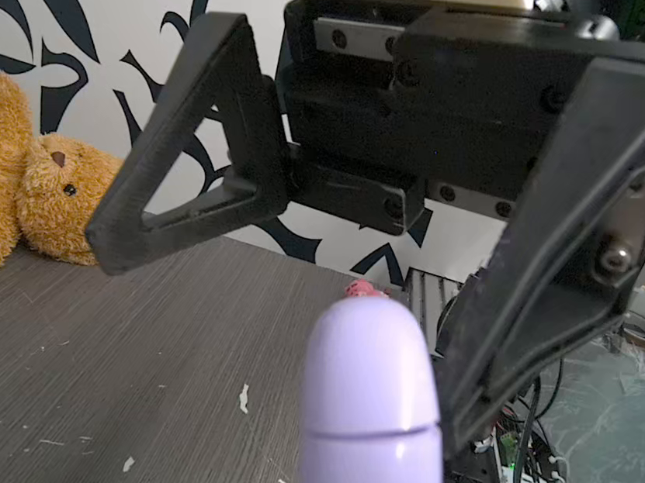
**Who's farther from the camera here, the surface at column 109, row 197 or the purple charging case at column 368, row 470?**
the surface at column 109, row 197

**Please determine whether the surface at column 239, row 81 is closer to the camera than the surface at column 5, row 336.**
yes

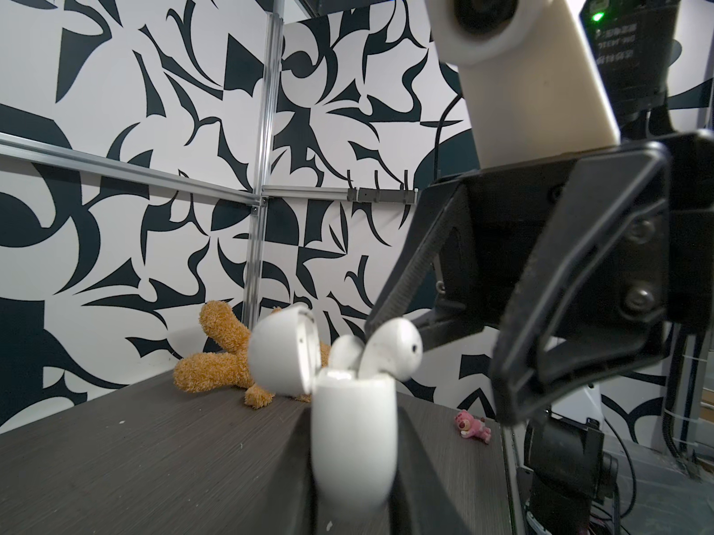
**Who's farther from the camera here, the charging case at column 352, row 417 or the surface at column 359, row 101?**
the surface at column 359, row 101

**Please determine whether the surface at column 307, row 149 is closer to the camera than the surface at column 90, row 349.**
no

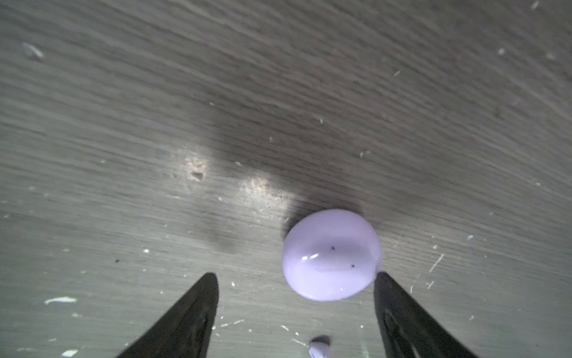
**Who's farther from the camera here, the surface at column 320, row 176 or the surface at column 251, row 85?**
the surface at column 320, row 176

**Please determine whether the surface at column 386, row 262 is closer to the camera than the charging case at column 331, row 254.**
no

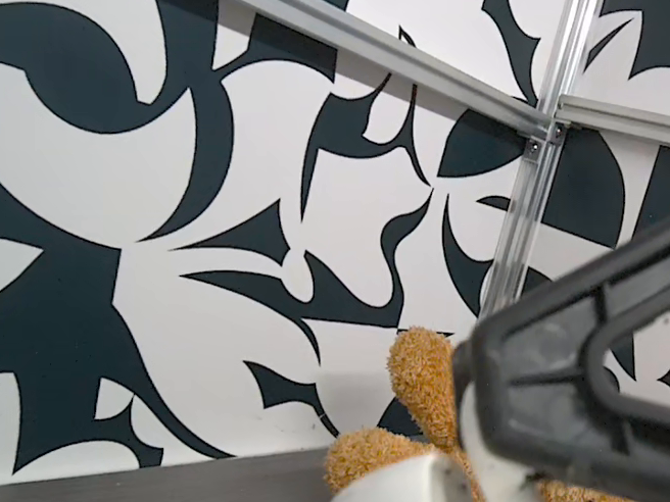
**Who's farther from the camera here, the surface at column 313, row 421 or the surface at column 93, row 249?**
the surface at column 313, row 421

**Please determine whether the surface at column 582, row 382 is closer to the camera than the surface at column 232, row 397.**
yes

